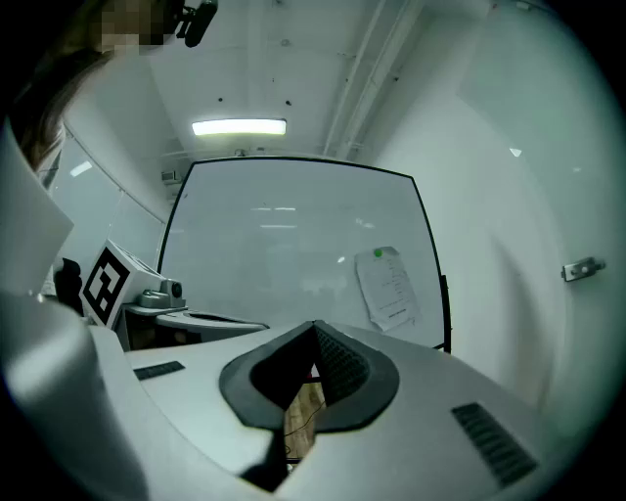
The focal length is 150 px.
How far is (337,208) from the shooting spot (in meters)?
0.581

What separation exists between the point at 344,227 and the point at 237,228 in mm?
403

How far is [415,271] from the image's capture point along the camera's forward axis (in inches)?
21.69

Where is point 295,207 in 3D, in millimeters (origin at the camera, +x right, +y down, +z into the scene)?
(-73, -161, 556)

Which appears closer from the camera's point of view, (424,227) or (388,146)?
(424,227)

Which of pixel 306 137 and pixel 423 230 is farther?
pixel 306 137

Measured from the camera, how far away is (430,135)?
3.005ft

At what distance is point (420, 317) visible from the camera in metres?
0.492

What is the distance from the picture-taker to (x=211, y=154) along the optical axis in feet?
6.705

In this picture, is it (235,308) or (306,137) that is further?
(306,137)

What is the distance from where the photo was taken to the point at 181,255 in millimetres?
435

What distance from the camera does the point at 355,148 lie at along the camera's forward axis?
223.0 centimetres

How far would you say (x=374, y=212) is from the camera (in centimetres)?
60.4

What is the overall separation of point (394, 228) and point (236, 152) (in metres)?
2.546

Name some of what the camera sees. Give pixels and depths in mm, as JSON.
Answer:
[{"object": "paper", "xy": [387, 290], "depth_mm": 505}]

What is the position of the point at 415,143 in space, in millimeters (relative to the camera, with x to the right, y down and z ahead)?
(1011, -1071, 1126)

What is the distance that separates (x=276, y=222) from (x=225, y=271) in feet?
0.810

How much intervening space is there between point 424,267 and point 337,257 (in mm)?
405
